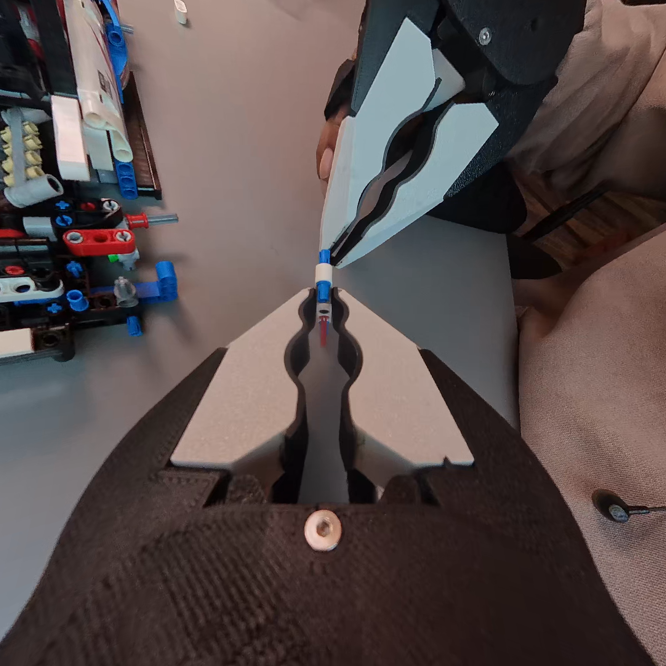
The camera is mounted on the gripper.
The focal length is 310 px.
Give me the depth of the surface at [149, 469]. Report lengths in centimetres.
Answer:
Roughly 6.3 centimetres from the viewpoint.
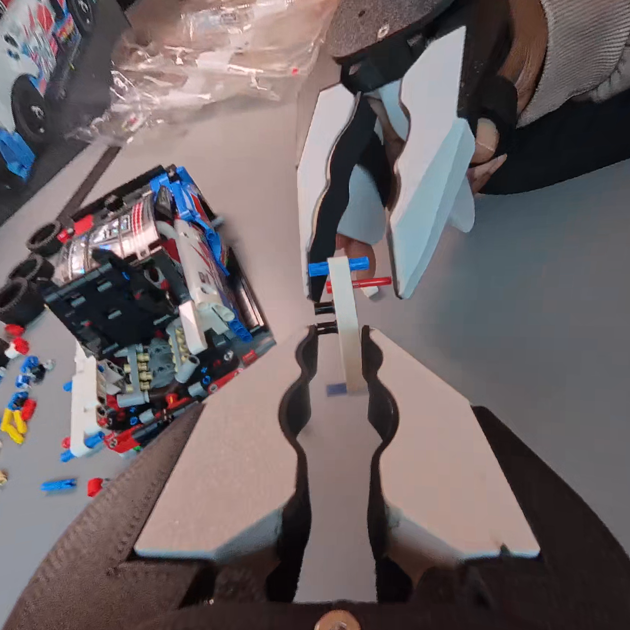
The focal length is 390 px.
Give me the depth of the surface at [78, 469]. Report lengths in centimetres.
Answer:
Roughly 25.4 centimetres from the viewpoint.
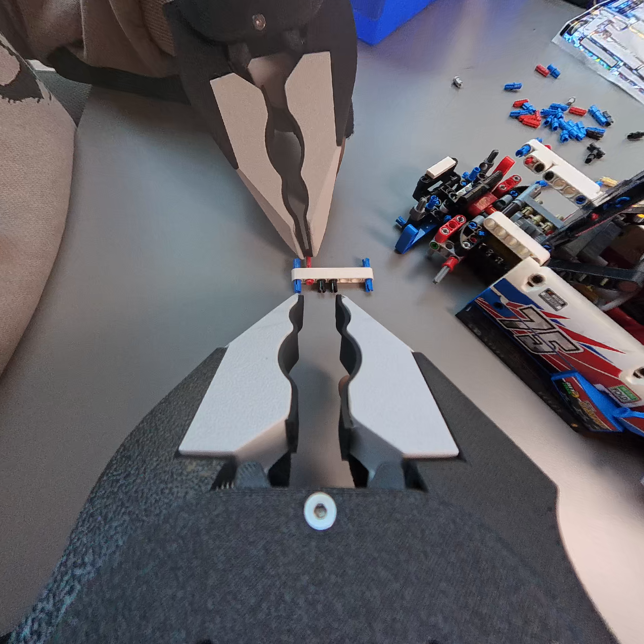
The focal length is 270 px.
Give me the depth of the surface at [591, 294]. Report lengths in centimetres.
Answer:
Roughly 14.6 centimetres from the viewpoint.
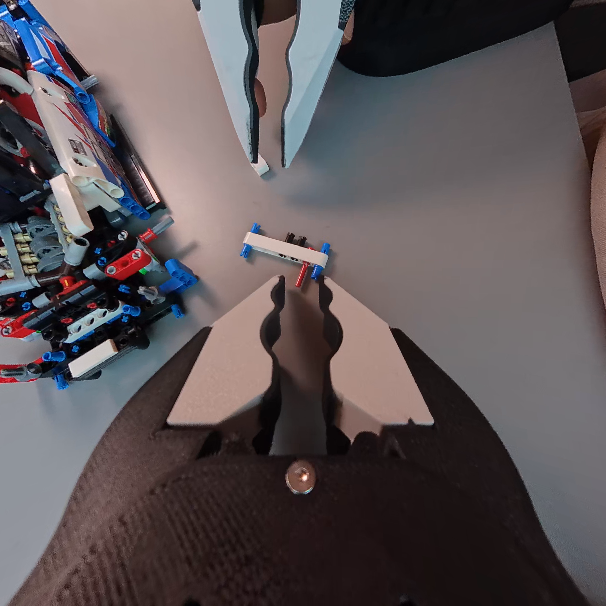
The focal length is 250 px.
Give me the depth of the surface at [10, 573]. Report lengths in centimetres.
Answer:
Roughly 13.5 centimetres from the viewpoint.
